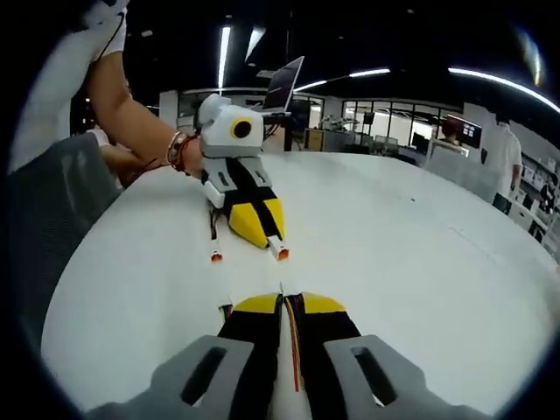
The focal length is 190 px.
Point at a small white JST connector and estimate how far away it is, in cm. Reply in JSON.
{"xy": [278, 249], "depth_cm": 16.5}
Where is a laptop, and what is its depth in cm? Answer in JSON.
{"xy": [283, 82], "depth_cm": 62.8}
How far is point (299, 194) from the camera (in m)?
0.305
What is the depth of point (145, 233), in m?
0.179
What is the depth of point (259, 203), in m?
0.203
